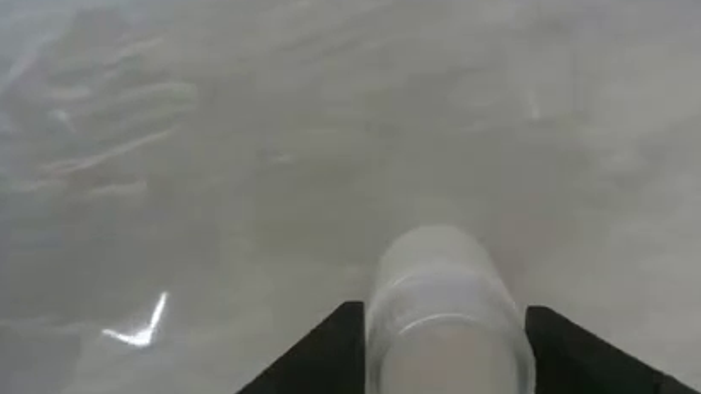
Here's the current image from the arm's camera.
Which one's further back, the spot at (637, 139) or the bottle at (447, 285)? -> The spot at (637, 139).
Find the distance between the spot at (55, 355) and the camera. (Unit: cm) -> 18.3 centimetres.
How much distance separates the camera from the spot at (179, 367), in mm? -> 180 millimetres.
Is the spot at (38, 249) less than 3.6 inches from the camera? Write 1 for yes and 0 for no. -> 0
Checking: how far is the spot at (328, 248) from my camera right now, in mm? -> 169 millimetres.
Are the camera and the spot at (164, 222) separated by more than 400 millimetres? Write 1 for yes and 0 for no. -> 0
